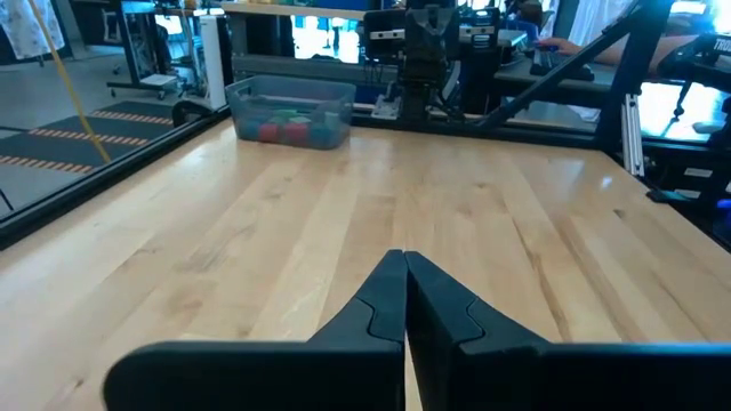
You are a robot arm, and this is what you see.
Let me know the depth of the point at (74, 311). 278 mm.
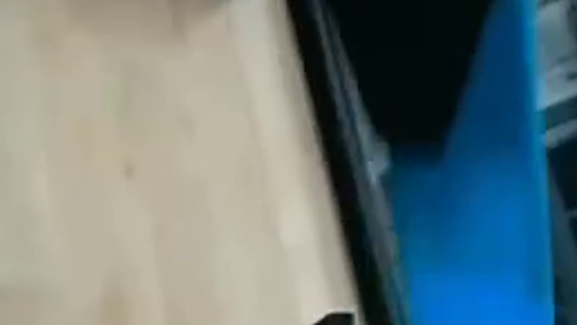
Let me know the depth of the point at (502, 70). 104 mm.
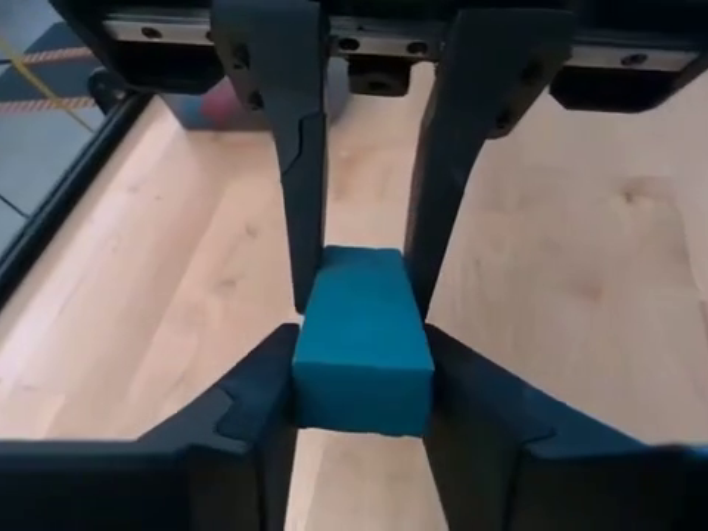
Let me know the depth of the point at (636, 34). 130 mm.
